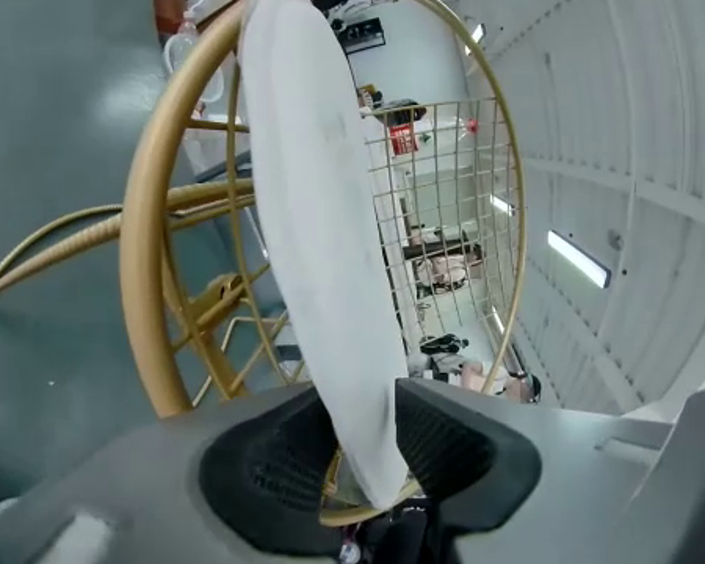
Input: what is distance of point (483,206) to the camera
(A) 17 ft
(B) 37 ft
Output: (A)
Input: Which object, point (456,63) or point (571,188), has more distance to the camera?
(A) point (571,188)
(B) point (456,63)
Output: (B)
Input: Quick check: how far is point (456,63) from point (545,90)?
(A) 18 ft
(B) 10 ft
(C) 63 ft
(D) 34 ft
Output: (B)
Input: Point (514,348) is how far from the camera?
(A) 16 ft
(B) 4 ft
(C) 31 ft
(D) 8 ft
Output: (A)
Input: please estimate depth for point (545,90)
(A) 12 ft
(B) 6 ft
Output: (B)
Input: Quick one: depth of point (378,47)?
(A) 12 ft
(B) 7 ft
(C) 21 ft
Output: (A)
